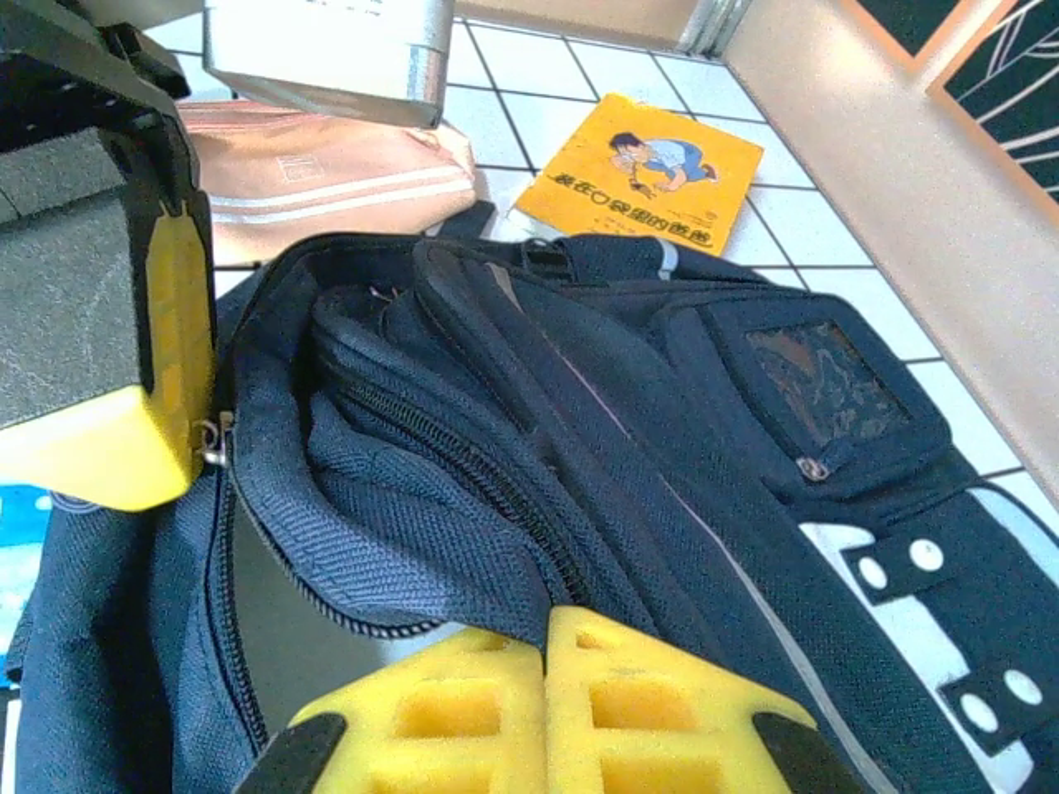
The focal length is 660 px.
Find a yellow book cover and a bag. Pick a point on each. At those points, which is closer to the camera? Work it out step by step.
Yellow book cover: at (641, 169), depth ≈ 51.0 cm
Bag: at (480, 434), depth ≈ 13.2 cm
Depths: 13.2 < 51.0
Answer: bag
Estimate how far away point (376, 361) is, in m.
0.145
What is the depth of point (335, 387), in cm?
14.2
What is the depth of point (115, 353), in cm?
11.9
